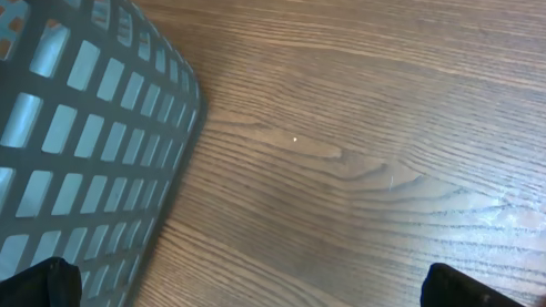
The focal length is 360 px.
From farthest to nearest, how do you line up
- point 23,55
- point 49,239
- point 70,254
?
point 70,254 → point 49,239 → point 23,55

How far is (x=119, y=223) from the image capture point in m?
0.265

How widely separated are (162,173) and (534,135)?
29.9 cm

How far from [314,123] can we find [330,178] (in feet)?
0.175

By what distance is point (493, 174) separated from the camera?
0.295m

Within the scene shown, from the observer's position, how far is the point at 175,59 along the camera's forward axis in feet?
0.935

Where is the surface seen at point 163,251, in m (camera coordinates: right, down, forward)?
(-0.112, 0.100, 0.361)

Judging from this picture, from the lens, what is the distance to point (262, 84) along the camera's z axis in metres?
0.359

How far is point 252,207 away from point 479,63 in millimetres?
231

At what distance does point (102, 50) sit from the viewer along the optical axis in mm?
192

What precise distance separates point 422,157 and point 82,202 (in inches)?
10.31

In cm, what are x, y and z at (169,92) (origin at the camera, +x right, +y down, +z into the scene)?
(-8.1, -4.7, 27.4)

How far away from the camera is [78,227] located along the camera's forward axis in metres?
0.221

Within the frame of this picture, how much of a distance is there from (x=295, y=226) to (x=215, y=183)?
90 mm

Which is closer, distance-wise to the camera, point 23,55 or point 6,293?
point 6,293

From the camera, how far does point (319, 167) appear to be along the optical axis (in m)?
0.332

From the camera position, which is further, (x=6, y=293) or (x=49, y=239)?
(x=49, y=239)

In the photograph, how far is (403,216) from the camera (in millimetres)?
308

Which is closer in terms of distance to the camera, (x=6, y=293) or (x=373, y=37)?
(x=6, y=293)

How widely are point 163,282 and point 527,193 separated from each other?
327 millimetres

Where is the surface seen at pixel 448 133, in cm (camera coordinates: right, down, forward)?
(14.5, -1.7, 30.8)

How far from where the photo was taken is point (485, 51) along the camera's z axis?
0.309 m

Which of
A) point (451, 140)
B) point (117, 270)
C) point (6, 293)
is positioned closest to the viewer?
point (6, 293)
